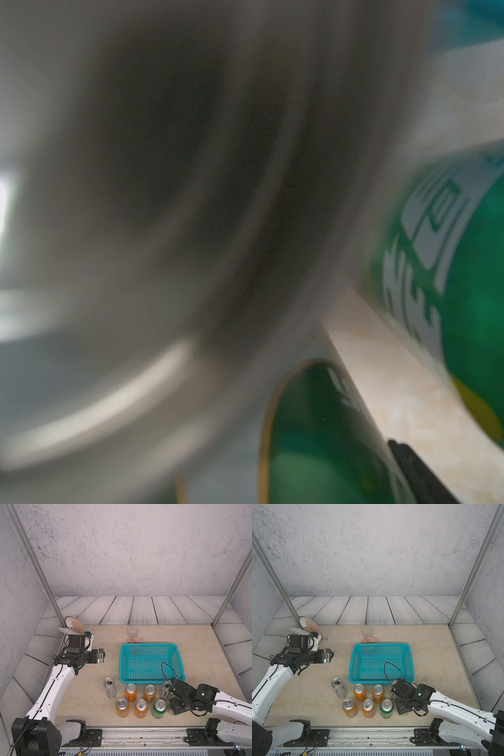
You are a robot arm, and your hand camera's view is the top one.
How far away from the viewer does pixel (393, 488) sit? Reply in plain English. Pixel (393, 488) sits about 6.3 cm away.
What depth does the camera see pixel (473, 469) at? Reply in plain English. That's 16.6 cm.
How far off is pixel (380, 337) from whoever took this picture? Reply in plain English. 15.8 cm from the camera.
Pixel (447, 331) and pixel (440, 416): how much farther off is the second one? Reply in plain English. Estimated 10.4 cm.
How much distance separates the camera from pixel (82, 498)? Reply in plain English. Estimated at 6.4 cm.
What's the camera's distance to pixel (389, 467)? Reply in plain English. About 6.8 cm from the camera.
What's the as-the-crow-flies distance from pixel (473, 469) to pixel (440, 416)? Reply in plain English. Just about 3.4 cm.
